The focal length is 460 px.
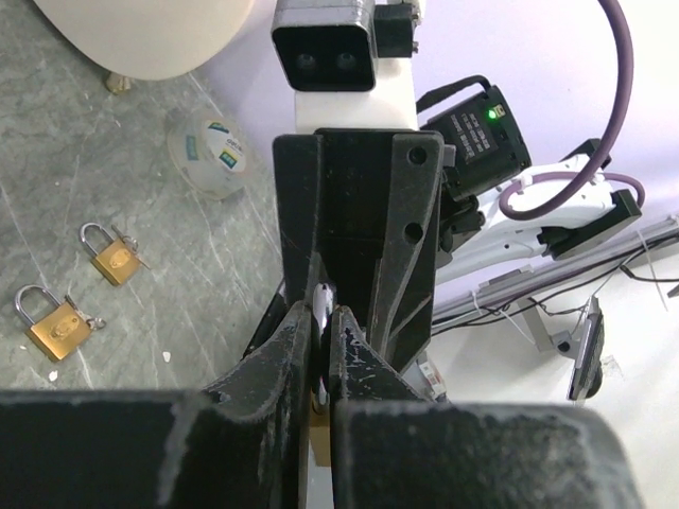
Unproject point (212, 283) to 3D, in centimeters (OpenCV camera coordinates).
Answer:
(-14.5, 3.4, 52.8)

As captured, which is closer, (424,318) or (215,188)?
(424,318)

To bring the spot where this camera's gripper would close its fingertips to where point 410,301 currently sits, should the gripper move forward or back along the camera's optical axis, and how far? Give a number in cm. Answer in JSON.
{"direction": "forward", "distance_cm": 5.7}

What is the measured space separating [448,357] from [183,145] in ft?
3.020

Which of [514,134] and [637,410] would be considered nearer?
[514,134]

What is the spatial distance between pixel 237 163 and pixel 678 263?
73.3cm

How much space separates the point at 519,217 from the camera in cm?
40.5

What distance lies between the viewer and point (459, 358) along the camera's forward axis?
4.024 feet

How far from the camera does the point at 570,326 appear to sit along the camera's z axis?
0.931m

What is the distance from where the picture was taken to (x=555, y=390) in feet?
4.077

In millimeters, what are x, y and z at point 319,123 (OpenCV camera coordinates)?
(-9, -60, 211)

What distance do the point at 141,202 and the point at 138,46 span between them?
6.21 inches

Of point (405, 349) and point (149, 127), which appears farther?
point (149, 127)

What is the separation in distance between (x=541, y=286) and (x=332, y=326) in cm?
81.9

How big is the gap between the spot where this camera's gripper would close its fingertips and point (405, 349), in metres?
0.078

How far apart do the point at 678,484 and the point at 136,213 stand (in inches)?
64.83

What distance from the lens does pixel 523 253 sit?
1.716 feet

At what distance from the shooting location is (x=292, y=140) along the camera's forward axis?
0.199 meters

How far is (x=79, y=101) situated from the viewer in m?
0.469

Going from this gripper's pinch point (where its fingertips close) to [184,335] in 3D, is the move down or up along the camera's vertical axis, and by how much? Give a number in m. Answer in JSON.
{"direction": "down", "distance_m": 0.063}

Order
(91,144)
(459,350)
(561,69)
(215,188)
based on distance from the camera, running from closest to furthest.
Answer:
(91,144), (215,188), (561,69), (459,350)

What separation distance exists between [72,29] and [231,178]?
8.86 inches

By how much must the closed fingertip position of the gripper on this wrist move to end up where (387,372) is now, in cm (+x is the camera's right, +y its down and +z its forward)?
(1.4, 0.5, -6.0)

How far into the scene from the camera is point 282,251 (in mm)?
197

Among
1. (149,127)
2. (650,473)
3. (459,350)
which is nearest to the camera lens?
(149,127)

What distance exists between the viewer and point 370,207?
20.9cm

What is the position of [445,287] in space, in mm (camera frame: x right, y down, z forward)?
(209, 66, 902)
